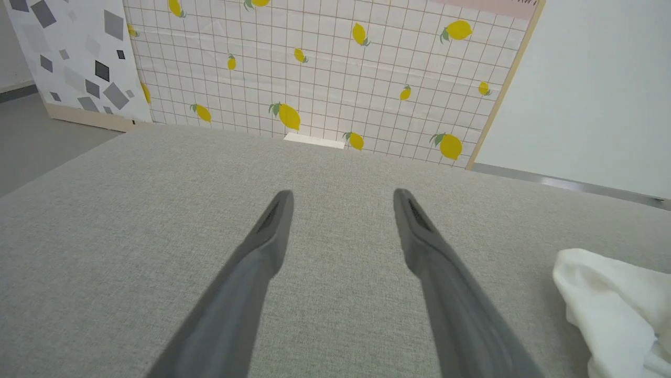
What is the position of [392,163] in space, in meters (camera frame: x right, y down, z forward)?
(0.099, -0.027, 0.420)

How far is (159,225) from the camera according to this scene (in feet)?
0.842

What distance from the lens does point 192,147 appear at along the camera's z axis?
1.299ft

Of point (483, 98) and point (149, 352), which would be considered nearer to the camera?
point (149, 352)

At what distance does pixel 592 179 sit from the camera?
107.5 centimetres

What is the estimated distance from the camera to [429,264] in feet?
0.297

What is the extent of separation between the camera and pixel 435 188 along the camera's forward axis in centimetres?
37.0

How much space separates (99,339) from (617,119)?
59.52 inches

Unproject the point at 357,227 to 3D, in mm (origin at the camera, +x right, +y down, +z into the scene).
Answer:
(27, 51, 281)

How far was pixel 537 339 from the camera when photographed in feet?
0.659

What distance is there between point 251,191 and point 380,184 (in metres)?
0.173

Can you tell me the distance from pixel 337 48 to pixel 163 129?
0.584 m

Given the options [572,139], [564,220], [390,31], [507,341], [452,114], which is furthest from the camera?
[572,139]

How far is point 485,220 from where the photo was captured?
0.319 metres

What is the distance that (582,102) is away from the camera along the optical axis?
36.33 inches

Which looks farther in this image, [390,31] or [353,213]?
[390,31]

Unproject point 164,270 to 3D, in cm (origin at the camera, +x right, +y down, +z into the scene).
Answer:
(-14.1, 7.7, 21.6)

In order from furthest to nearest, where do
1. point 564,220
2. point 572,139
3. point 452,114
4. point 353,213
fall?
point 572,139 > point 452,114 > point 564,220 > point 353,213

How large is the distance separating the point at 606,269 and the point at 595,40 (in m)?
1.043

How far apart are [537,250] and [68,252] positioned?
0.470 m

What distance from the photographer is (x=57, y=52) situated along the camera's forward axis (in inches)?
36.87

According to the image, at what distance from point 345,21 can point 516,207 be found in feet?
2.287
